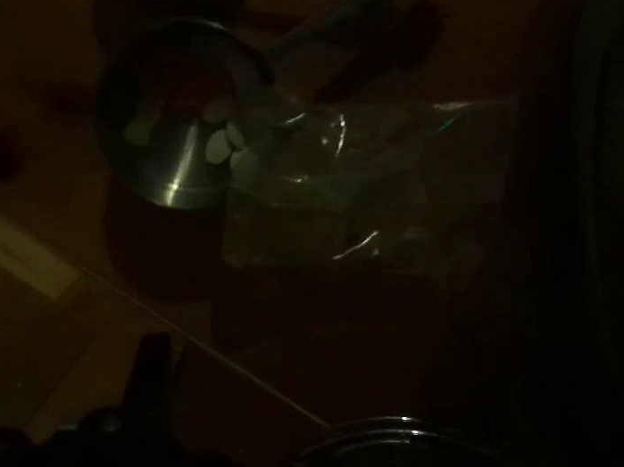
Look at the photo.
Input: Tell me the distance from the viewpoint to the metal bowl seen at (180,120).
Output: It's about 329 mm away.
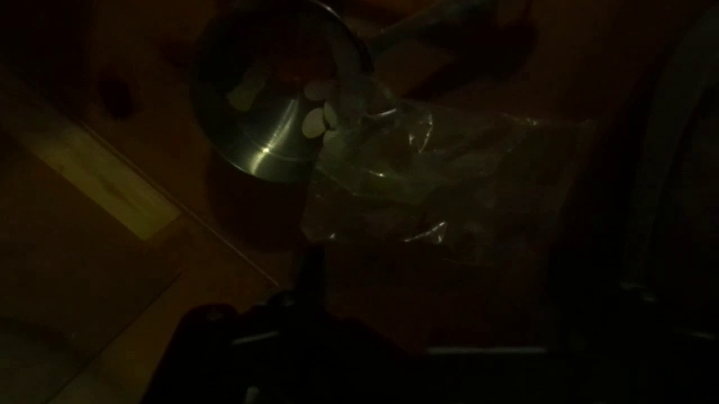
Input: Tell me the distance from the viewpoint to the metal bowl seen at (267,148).
Output: It's about 225 mm away.
